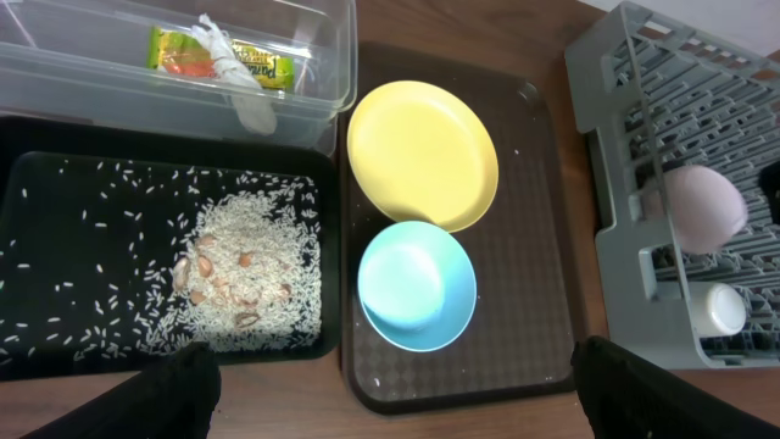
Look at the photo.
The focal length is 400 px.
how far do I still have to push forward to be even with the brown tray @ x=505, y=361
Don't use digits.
Twenty-four centimetres.

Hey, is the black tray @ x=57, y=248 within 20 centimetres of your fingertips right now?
Nope.

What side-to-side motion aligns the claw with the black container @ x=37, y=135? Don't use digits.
Left twenty-eight centimetres.

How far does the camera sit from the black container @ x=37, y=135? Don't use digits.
Thirty-one centimetres.

